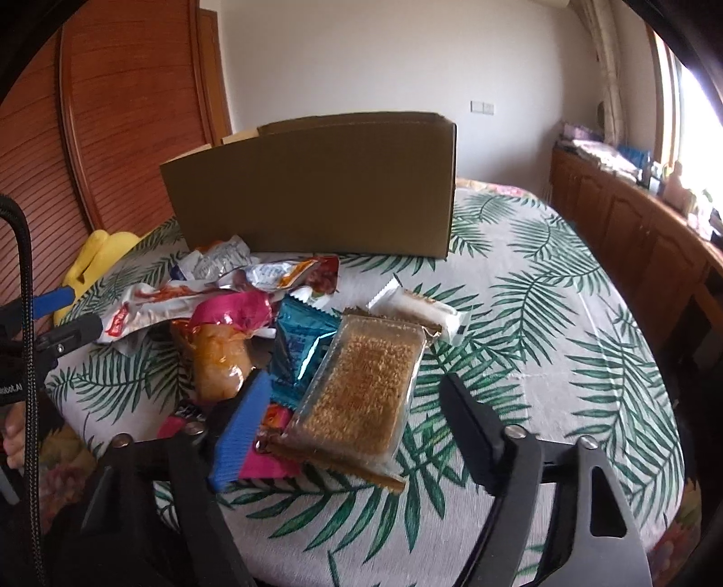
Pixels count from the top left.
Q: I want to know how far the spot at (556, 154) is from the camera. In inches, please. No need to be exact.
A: 56 in.
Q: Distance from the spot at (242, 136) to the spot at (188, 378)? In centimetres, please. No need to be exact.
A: 38 cm.
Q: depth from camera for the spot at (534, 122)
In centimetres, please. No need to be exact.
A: 139 cm.
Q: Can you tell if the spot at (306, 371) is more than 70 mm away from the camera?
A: Yes.
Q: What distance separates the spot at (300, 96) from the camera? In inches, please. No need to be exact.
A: 65 in.
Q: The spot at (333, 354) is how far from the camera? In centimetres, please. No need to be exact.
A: 15 cm.
